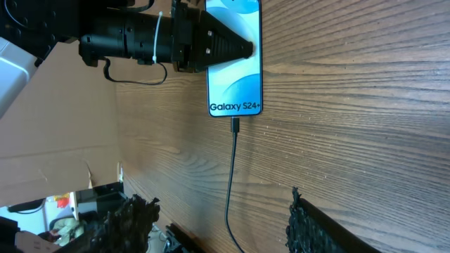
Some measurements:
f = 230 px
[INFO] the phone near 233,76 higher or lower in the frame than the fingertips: higher
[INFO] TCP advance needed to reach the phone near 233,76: 243 millimeters
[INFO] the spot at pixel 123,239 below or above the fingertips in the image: below
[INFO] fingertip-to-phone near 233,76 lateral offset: right by 13 millimeters
